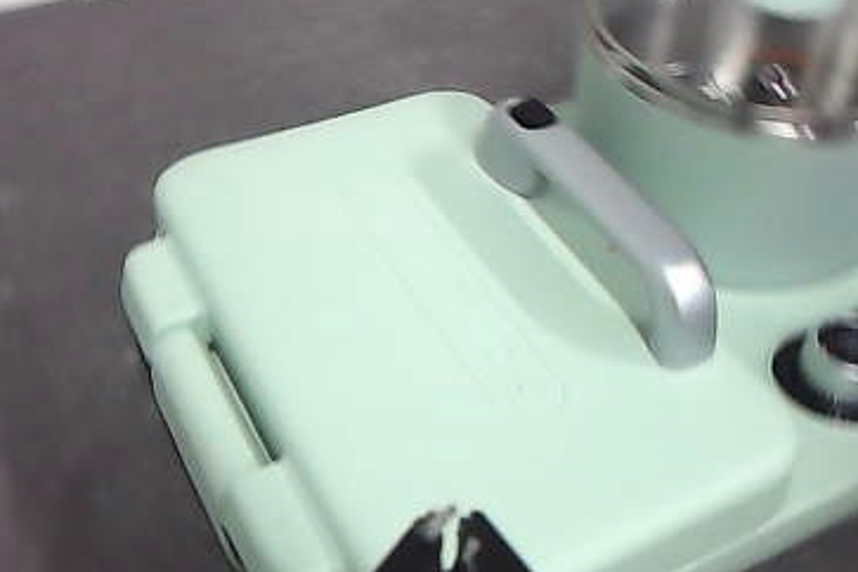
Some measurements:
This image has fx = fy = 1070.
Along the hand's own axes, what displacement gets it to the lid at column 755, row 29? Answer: 12.5 centimetres to the right / 1.7 centimetres up / 35.2 centimetres forward
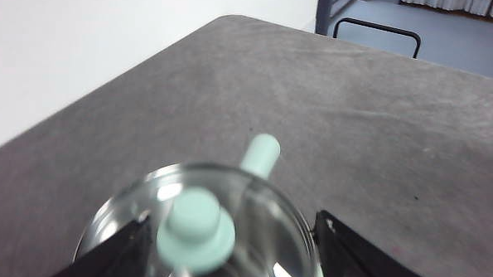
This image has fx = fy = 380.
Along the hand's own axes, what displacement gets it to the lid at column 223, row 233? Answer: 0.8 centimetres to the left / 7.0 centimetres down / 9.4 centimetres forward
